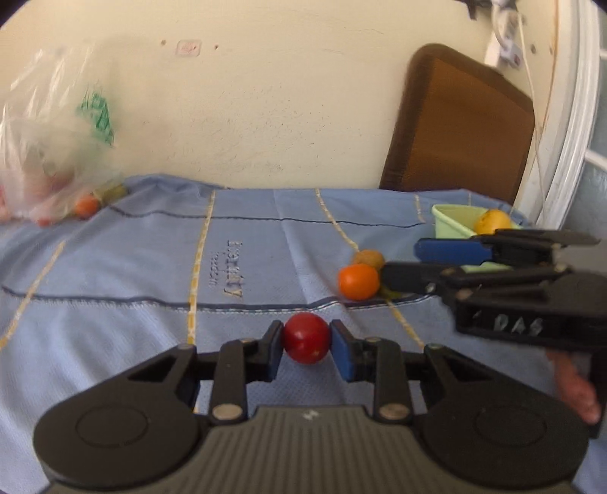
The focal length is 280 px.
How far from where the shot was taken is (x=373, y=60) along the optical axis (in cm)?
33.4

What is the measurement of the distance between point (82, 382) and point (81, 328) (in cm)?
4.5

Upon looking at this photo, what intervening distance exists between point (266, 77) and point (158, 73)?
0.15 m

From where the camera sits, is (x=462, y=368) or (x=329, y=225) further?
(x=329, y=225)

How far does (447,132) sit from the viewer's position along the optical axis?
0.40 m

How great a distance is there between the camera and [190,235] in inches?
10.51

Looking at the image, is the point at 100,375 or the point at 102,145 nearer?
the point at 100,375

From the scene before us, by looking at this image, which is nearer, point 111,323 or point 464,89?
point 111,323

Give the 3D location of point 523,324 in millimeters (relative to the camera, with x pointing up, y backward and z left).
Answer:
(-25, -88, -85)

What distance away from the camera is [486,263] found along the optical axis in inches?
6.60

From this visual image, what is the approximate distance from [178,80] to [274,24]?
15.2 centimetres

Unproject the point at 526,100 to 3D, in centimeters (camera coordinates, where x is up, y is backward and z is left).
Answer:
(33.3, -38.4, -44.6)

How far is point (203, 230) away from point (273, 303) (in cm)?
13.4

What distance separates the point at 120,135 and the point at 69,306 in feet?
0.93

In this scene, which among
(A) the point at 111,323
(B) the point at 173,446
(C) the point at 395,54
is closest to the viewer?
(B) the point at 173,446

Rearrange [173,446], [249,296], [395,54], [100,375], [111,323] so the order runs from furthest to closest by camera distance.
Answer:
[395,54]
[249,296]
[111,323]
[100,375]
[173,446]

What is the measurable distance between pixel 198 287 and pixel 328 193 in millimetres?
276

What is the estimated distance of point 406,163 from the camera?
1.392 ft

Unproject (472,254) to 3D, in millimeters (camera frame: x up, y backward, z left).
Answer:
(5, -165, -106)

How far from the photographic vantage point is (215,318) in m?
0.18

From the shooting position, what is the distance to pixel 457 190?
0.47m

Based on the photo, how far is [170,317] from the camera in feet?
0.55

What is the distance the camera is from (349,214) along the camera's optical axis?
38.5 centimetres
